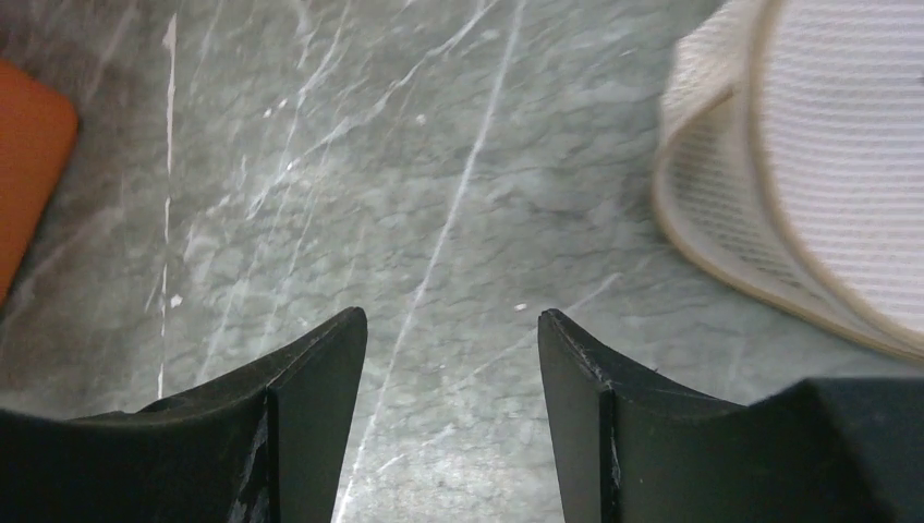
Could you tell me how far to the left or right the laundry bag at (828,163) is from the fingers, in inches?
Answer: right 5.6
What distance along the pointing axis separates the jaws from the laundry bag at (828,163), in inches? Number only.
Answer: 2.4
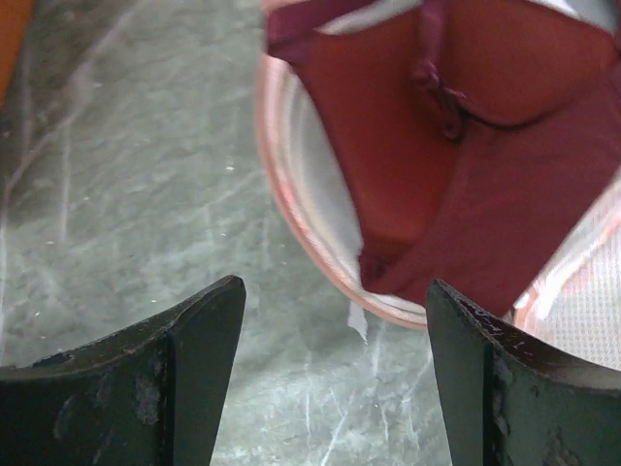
Could you tell me how far to the left or right the bra at (445,165) is from the fingers, in inches?
Answer: right 1.9
What distance along the pointing axis separates the jaws from the bra at (445,165), in inches? Number only.
Answer: 2.4
